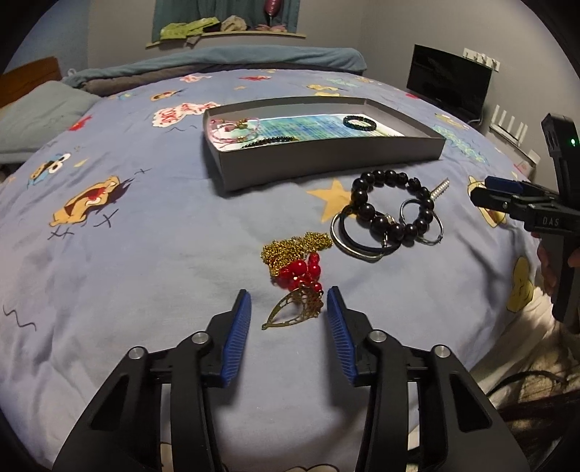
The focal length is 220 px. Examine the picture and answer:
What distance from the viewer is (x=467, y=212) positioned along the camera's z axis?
195mm

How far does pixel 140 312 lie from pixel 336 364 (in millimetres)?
114

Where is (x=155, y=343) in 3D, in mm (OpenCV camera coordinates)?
(-71, 55, 93)

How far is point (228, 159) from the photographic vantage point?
157 mm

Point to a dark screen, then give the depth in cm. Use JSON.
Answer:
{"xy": [450, 84], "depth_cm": 98.7}

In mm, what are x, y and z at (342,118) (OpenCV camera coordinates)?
(89, -207, 335)

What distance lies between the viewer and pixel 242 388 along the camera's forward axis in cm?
9.2

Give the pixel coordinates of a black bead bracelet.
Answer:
[362,208]

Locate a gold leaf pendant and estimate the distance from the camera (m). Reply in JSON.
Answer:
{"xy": [309, 298], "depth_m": 0.128}

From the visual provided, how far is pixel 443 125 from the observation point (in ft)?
1.464

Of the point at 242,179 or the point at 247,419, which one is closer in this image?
the point at 247,419

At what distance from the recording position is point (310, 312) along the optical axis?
0.126 metres

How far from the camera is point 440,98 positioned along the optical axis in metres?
1.127

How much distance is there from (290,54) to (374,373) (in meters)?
1.394

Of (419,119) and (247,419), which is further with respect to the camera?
(419,119)

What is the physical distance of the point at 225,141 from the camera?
0.826 feet

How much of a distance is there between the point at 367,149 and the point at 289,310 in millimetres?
166

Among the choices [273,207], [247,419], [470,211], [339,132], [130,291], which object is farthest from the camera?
[339,132]

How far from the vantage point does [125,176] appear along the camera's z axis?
199 mm

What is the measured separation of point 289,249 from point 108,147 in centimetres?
35.7
